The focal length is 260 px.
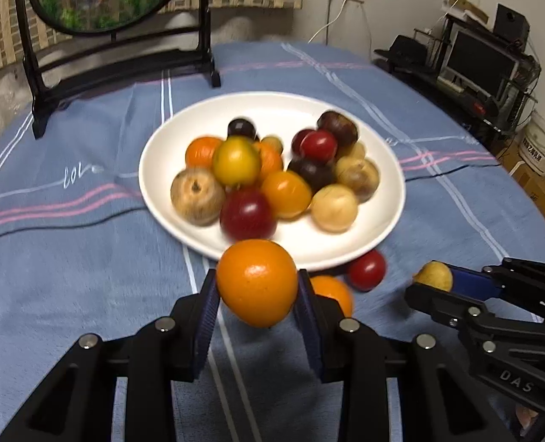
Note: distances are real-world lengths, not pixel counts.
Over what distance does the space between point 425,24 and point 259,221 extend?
68.28 inches

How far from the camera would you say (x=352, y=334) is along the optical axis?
0.246 feet

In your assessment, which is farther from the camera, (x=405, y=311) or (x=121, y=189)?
(x=121, y=189)

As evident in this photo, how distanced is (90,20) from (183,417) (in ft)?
1.776

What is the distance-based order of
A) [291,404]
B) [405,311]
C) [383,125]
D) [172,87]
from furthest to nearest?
[172,87], [383,125], [405,311], [291,404]

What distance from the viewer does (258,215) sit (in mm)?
176

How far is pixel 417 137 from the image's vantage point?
33.6 cm

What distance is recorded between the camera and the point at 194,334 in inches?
2.98

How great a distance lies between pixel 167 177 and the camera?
229 millimetres

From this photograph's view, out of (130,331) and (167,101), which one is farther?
(167,101)

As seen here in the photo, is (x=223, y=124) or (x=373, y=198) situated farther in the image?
(x=223, y=124)

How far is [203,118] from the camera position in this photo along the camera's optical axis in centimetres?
28.5

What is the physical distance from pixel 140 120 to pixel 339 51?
1.820ft

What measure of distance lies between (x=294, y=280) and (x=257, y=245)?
0.022 meters

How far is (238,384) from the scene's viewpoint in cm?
14.0

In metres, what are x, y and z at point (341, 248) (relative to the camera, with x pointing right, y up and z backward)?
(0.054, -0.022, -0.199)

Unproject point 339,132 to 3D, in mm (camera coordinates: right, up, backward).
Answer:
(63, 81, -227)

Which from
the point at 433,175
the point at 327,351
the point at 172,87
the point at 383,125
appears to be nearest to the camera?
the point at 327,351

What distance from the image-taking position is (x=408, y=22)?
1.010 meters

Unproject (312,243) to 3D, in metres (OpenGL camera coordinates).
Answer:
(0.032, -0.018, -0.208)

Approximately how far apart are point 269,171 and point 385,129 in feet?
0.744

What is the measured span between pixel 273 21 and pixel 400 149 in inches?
38.93

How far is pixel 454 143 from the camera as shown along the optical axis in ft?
1.123
